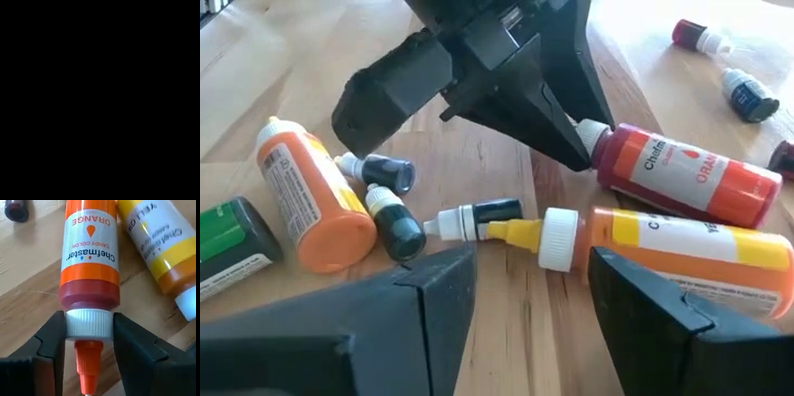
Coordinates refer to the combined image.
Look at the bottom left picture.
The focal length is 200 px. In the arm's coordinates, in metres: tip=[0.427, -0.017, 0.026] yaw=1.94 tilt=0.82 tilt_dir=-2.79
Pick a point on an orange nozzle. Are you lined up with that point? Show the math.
Orange nozzle: pixel (89, 360)
Going straight down, the gripper lands at: (95, 323)
Gap right in the image ≈ -0.003 m
Gap up in the image ≈ -0.020 m
Image right, in the arm's axes = (cos(yaw), sin(yaw)) = (cos(1.94), sin(1.94)) = (-0.361, 0.933)
Image up, in the arm's axes = (-sin(yaw), cos(yaw)) = (-0.933, -0.361)
Move = gap right × image right + gap up × image up = -0.003 × (-0.361, 0.933) + (-0.020) × (-0.933, -0.361) = (0.020, 0.004) m
Target = tip + move = (0.427, -0.017) + (0.020, 0.004) = (0.447, -0.013) m
Distance to move = √(0.020² + 0.004²) = 0.02040 m
Lined up (within 0.02 m)? 0.02040 ≥ 0.02, so no
